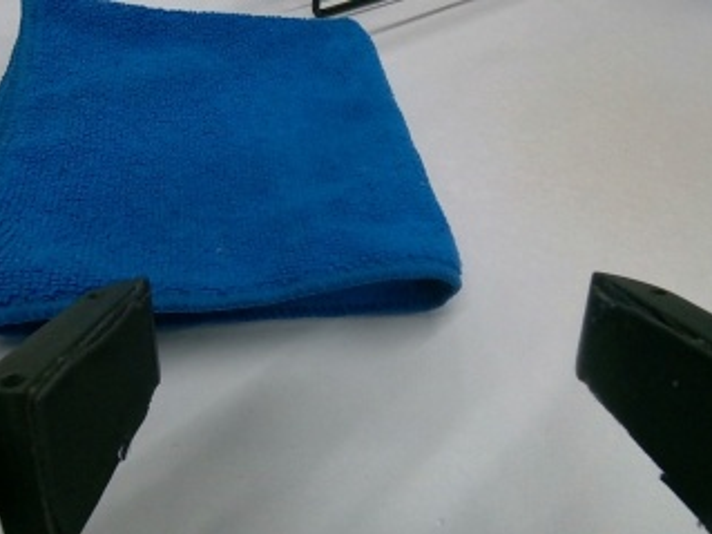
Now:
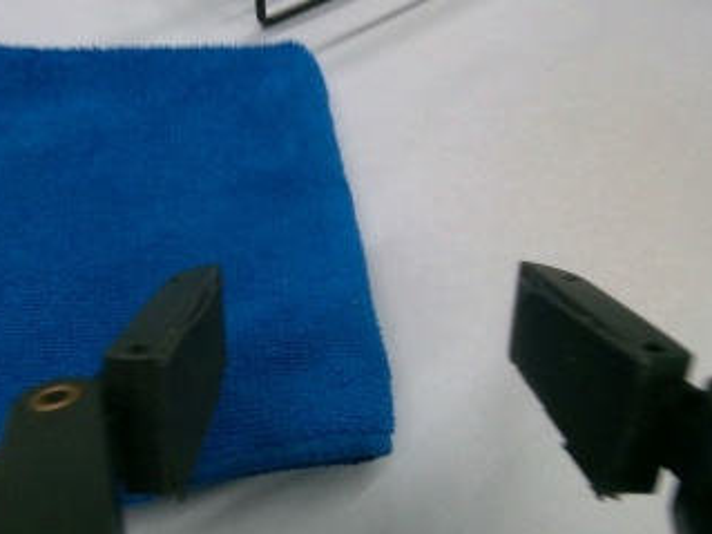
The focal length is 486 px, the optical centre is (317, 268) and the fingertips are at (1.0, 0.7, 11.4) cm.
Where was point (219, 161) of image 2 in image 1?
[298, 95]
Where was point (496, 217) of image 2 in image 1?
[518, 157]
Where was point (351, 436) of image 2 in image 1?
[433, 262]
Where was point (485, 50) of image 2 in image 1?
[497, 44]
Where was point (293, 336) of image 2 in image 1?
[377, 200]
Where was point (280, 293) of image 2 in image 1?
[362, 175]
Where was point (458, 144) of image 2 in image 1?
[482, 105]
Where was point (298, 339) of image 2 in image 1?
[381, 203]
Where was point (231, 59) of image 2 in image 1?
[301, 26]
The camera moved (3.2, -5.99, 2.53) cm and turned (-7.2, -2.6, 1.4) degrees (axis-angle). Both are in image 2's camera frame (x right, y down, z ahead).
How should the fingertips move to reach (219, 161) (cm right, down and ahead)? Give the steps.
Same point in image 1: (298, 95)
Lens distortion: small
Corrected for the turn = (298, 95) rotated by (7.2, 2.6, -1.4) degrees = (314, 23)
Disparity in y = 23 - 161 = -138 px
Pixels from centre = 23 - 268 = -245 px
Depth = (focal length * move down - pixels from centre * move ahead) / disparity = (486 * (-5.99) - (-245) * 2.53) / (-138) = (-2911.14 - (-619.85)) / (-138) = -2291.29 / (-138) = 16.6 cm
Right of the camera = (x - centre x) * depth / focal length = (219 - 317) * 16.6 / 486 = -3.3 cm
Down from the camera = (y - centre y) * depth / focal length = (161 - 268) * 16.6 / 486 = -3.7 cm
From the fingertips = (right, down, depth) - fingertips = (-3.3, -3.7, 16.6) - (1.0, 0.7, 11.4) = (-4.3, -4.4, 5.2) cm
If I closed now, would that point be between the fingertips? no
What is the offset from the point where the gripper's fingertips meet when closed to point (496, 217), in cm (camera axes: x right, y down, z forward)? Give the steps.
Same point in image 1: (518, 157)
Lens distortion: small
Corrected for the turn = (518, 157) rotated by (7.2, 2.6, -1.4) degrees = (549, 82)
Disparity in y = 82 - 217 = -135 px
Pixels from centre = 82 - 268 = -186 px
Depth = (focal length * move down - pixels from centre * move ahead) / disparity = (486 * (-5.99) - (-186) * 2.53) / (-135) = (-2911.14 - (-470.58)) / (-135) = -2440.56 / (-135) = 18.1 cm
Right of the camera = (x - centre x) * depth / focal length = (496 - 317) * 18.1 / 486 = 6.7 cm
Down from the camera = (y - centre y) * depth / focal length = (217 - 268) * 18.1 / 486 = -1.9 cm
From the fingertips = (right, down, depth) - fingertips = (6.7, -1.9, 18.1) - (1.0, 0.7, 11.4) = (5.7, -2.6, 6.7) cm
If I closed now, would that point be between the fingertips? no
